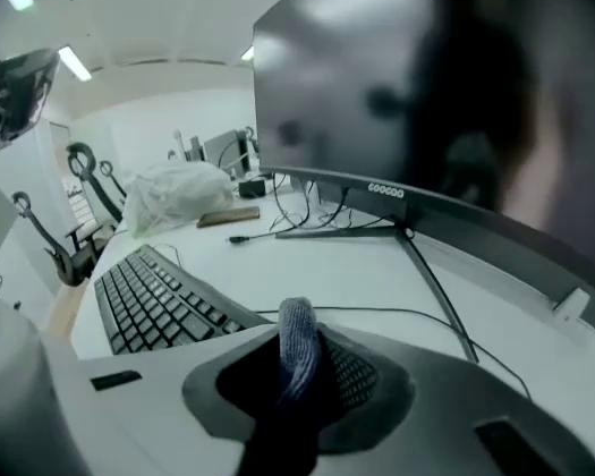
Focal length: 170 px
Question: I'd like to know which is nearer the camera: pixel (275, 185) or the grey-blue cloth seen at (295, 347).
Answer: grey-blue cloth seen at (295, 347)

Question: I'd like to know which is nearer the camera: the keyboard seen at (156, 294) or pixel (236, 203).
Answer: keyboard seen at (156, 294)

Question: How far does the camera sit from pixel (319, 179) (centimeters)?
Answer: 25.6

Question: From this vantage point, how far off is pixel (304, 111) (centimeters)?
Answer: 22.6

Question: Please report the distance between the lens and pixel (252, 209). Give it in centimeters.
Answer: 43.6

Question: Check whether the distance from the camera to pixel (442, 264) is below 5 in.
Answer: No

